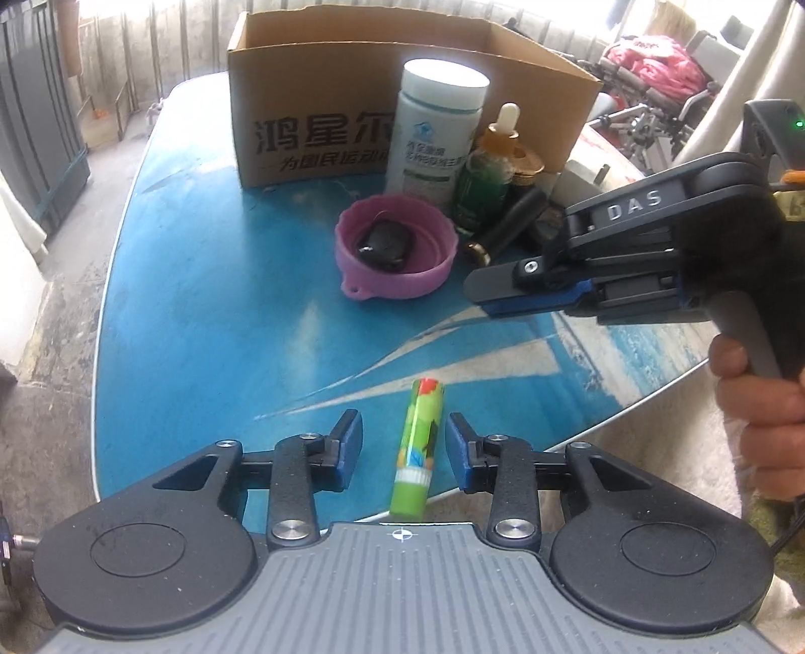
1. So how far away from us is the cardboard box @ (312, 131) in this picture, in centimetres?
22.4cm
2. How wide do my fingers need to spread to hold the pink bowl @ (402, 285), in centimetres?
6.8cm
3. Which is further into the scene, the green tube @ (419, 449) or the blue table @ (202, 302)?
the blue table
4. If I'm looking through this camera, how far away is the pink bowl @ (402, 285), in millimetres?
192mm
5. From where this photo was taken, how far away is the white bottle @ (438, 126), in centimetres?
18.6cm
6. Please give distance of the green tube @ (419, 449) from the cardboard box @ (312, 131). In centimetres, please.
21.0cm
